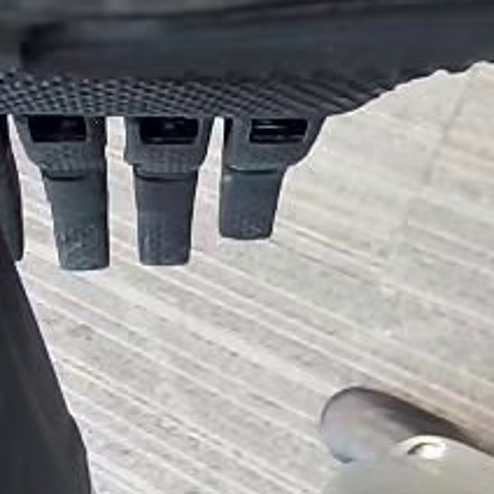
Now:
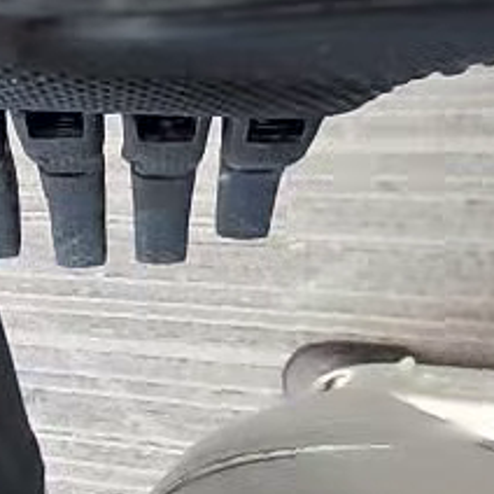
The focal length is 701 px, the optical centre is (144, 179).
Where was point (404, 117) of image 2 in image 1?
out of view
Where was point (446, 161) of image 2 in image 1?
out of view
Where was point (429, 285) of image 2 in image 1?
out of view
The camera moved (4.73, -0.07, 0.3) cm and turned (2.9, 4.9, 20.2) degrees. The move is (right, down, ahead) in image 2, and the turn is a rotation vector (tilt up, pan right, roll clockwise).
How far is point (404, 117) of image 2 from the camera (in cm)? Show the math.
In image 1: out of view, so can't triangulate
Depth: about 59.2 cm
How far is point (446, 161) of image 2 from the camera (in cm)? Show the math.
In image 1: out of view, so can't triangulate
Depth: about 58.5 cm
